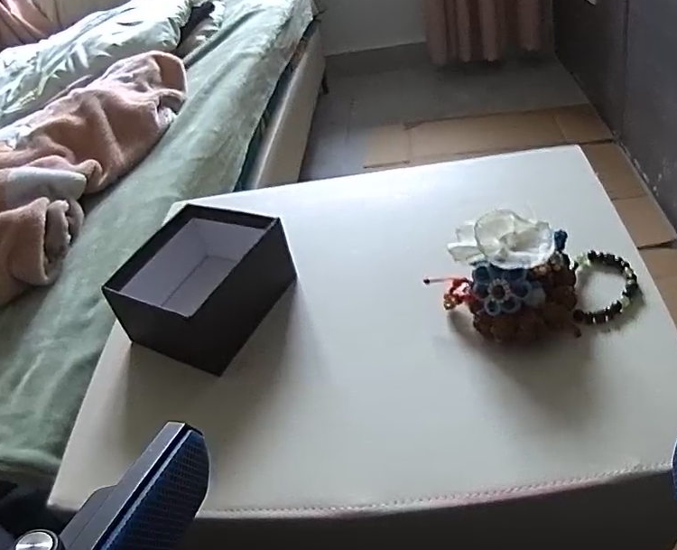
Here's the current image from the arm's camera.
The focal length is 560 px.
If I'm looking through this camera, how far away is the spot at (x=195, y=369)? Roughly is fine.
about 16 inches
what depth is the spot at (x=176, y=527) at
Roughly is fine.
about 4 inches
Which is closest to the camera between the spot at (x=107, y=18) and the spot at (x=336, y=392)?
the spot at (x=336, y=392)
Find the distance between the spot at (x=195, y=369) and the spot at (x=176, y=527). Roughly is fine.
about 12 inches
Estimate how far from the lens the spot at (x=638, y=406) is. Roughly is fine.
about 11 inches
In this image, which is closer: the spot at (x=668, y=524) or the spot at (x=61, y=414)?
the spot at (x=668, y=524)
